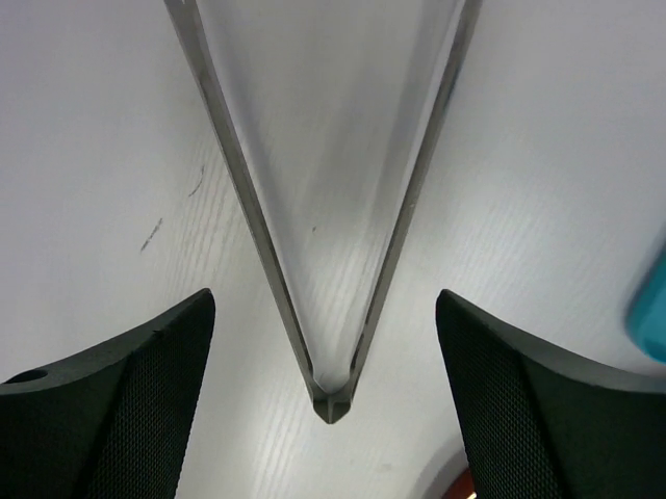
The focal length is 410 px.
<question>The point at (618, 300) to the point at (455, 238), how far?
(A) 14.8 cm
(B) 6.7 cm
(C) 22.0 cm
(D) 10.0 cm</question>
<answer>(D) 10.0 cm</answer>
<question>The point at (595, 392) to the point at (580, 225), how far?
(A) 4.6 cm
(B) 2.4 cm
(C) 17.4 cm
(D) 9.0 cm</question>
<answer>(C) 17.4 cm</answer>
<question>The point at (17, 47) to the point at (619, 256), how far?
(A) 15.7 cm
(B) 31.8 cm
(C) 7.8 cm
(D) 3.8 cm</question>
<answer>(B) 31.8 cm</answer>
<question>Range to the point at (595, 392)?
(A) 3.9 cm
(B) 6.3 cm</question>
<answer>(B) 6.3 cm</answer>
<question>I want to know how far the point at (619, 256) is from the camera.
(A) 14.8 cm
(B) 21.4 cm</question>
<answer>(B) 21.4 cm</answer>
